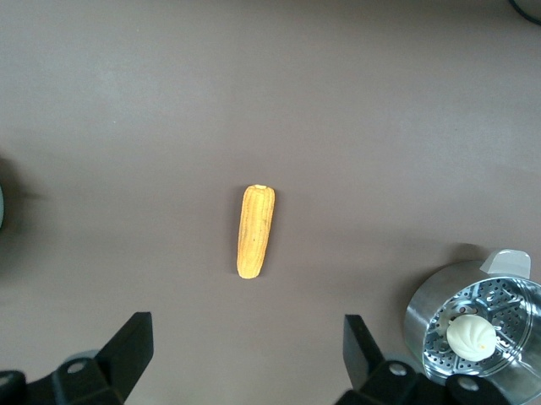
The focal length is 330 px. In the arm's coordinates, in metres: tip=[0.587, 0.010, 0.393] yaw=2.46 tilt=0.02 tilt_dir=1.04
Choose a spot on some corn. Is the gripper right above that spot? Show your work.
Corn: pixel (258, 202)
Spot straight below the gripper: (262, 210)
Offset right in the picture: about -0.006 m
Offset up in the picture: about 0.014 m
Picture right, in the arm's axes = (cos(yaw), sin(yaw)) = (cos(2.46), sin(2.46)) = (-0.777, 0.630)
Picture up, in the arm's axes = (-sin(yaw), cos(yaw)) = (-0.630, -0.777)
Move = offset right * picture right + offset up * picture up = -0.006 * (-0.777, 0.630) + 0.014 * (-0.630, -0.777) = (-0.004, -0.015) m
Goal = tip + move = (0.587, 0.010) + (-0.004, -0.015) = (0.583, -0.005) m
Distance to move = sqrt((-0.004)^2 + (-0.015)^2) = 0.016 m
Lined up (within 0.02 m)? 0.016 < 0.02, so yes
